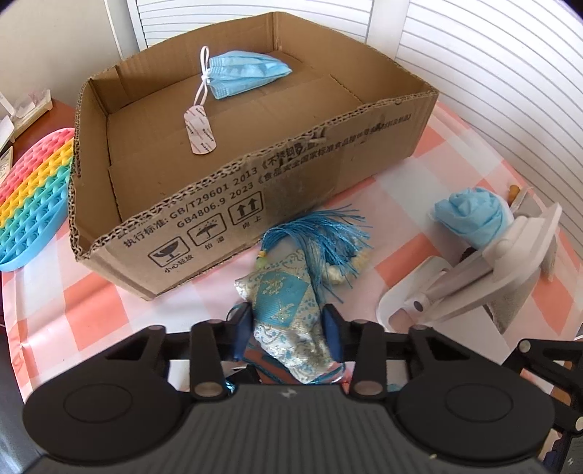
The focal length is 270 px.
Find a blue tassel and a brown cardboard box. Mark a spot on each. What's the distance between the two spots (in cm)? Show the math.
Blue tassel: pixel (331, 236), depth ~ 17.7 cm
Brown cardboard box: pixel (156, 213), depth ~ 10.8 cm
Offset in the image plane ~ 8.6 cm
Depth offset = 17.7 - 10.8 = 6.9 cm
Total distance = sqrt(offset in the image plane**2 + depth offset**2) = sqrt(8.6**2 + 6.9**2) = 11.0 cm
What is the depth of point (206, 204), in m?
0.124
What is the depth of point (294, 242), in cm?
17.7
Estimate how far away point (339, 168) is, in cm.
16.9
